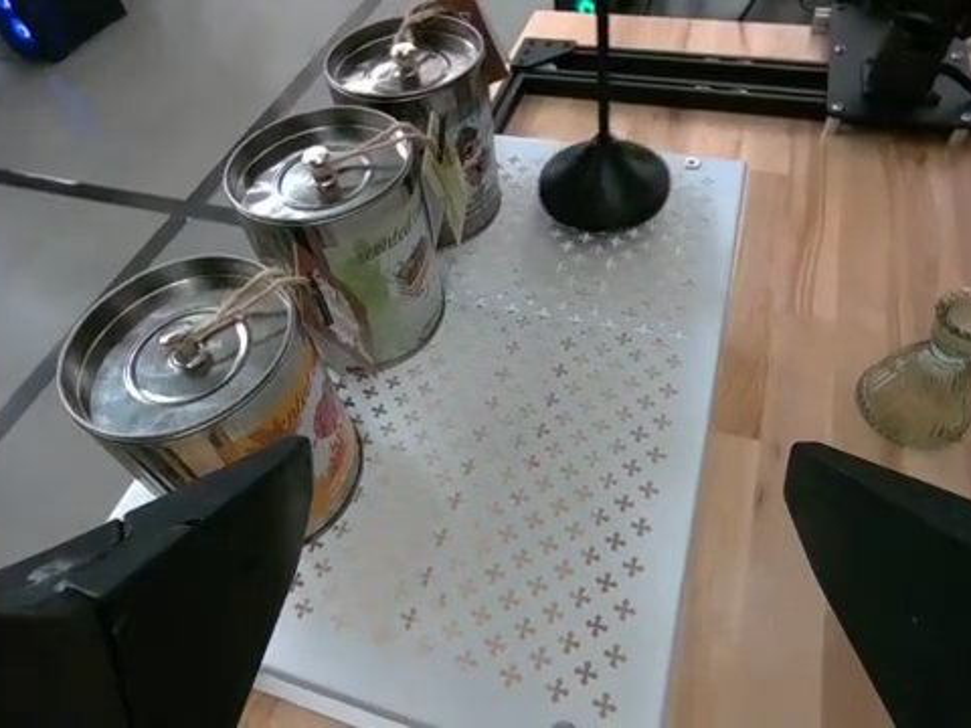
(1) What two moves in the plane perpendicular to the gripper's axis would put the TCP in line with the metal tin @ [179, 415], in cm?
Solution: Left 10.6 centimetres, down 2.5 centimetres.
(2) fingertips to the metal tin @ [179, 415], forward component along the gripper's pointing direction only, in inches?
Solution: 3.3 inches.
